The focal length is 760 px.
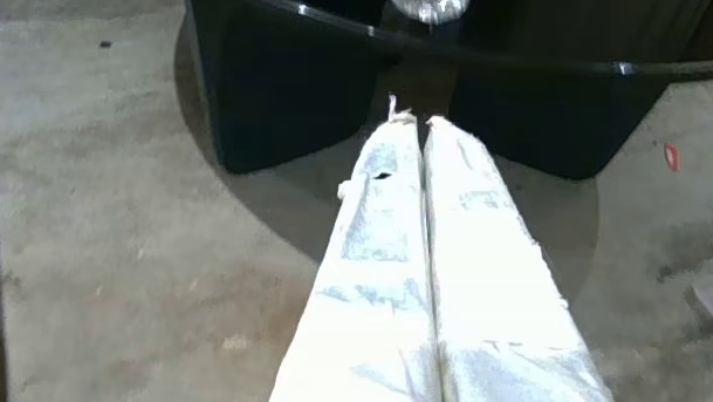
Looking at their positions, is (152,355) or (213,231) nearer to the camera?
(152,355)

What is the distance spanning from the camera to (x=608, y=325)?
953mm

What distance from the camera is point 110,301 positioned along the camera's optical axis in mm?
865

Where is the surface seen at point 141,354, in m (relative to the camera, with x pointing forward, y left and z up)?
(0.825, 0.235, -0.167)

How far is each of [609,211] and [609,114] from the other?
0.152m

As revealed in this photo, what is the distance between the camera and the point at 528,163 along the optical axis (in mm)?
1140

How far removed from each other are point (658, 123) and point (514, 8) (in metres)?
0.760

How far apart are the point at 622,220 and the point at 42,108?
0.843m

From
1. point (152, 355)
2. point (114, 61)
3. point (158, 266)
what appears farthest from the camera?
point (114, 61)

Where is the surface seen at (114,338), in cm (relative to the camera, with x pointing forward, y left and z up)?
(83.3, 26.8, -15.1)

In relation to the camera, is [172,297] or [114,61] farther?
[114,61]

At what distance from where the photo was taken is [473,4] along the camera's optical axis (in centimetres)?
60.8

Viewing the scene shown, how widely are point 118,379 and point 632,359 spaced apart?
597mm

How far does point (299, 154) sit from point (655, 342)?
1.722 ft

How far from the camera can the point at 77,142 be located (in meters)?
1.030

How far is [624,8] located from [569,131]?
0.442 metres

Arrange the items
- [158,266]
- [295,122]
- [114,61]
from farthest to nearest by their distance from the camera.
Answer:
[114,61]
[295,122]
[158,266]

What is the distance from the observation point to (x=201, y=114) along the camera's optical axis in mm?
1106

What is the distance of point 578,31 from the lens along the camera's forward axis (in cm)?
60.2

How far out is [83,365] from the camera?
31.72 inches

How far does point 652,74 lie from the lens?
57.4 cm

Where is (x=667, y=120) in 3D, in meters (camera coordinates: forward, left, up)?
(1.280, -0.525, 0.137)

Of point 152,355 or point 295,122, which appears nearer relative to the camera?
point 152,355
